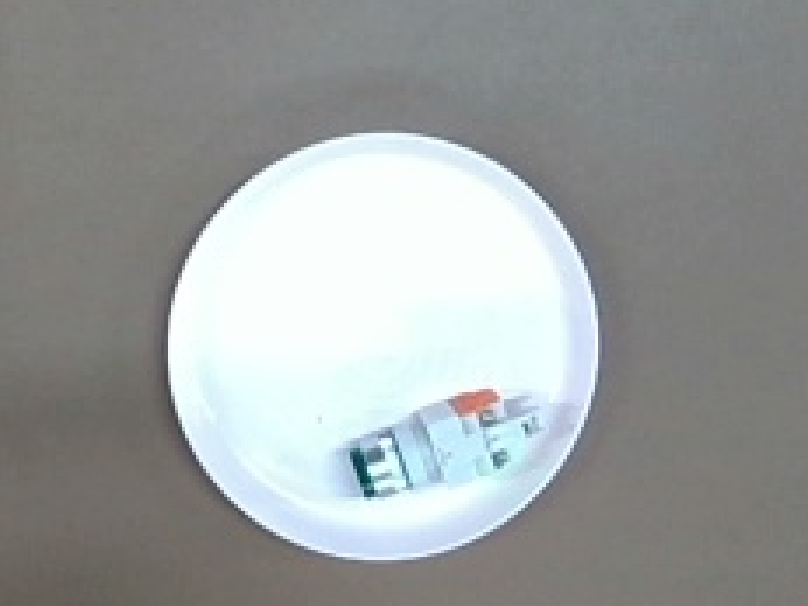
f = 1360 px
1. Width across the plate seen at (383, 274), please. Roughly is fine. Write numbers in words.
Nineteen centimetres
